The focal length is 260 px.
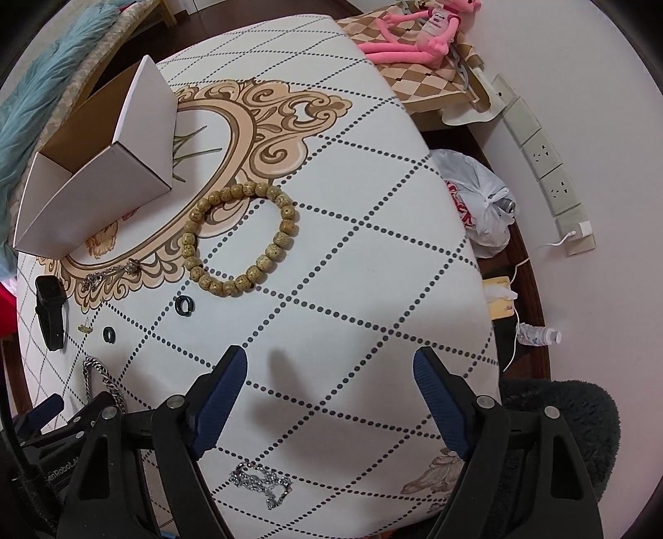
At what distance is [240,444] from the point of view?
0.455 feet

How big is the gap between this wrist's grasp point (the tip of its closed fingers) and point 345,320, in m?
0.026

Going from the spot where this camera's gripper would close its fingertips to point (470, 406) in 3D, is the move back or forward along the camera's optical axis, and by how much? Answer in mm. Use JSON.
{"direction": "back", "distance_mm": 64}

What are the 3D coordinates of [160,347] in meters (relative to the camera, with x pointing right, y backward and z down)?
(-0.119, -0.147, 0.046)

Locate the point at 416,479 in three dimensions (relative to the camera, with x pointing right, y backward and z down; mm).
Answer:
(61, -133, 139)

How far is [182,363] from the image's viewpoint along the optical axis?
0.146 meters

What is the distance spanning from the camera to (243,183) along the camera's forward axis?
0.162 metres

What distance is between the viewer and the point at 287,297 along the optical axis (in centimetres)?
15.1

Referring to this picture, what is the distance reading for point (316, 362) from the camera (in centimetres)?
14.6

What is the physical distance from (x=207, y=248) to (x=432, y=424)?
189mm

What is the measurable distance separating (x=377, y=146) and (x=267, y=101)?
0.104 m

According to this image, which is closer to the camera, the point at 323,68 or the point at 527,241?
the point at 323,68

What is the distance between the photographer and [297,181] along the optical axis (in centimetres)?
16.1

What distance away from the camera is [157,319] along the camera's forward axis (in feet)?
0.492

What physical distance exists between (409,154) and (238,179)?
0.124m

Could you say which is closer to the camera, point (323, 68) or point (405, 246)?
point (405, 246)

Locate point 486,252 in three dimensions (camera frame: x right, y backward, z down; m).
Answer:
(0.392, -0.553, -0.074)

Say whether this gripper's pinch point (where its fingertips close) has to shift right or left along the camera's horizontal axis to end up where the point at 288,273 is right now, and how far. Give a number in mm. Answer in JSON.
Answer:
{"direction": "left", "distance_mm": 26}

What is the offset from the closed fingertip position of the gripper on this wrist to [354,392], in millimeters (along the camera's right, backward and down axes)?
(14, -14, 30)

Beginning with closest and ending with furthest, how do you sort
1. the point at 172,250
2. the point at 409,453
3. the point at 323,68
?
the point at 409,453 < the point at 172,250 < the point at 323,68

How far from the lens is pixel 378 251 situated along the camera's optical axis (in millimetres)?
154

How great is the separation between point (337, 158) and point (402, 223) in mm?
64

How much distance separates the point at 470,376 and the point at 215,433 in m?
0.150

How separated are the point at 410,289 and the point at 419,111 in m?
0.496

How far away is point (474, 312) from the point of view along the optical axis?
0.485 ft

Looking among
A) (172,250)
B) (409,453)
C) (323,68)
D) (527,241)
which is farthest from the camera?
(527,241)

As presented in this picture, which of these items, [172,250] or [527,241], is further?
[527,241]
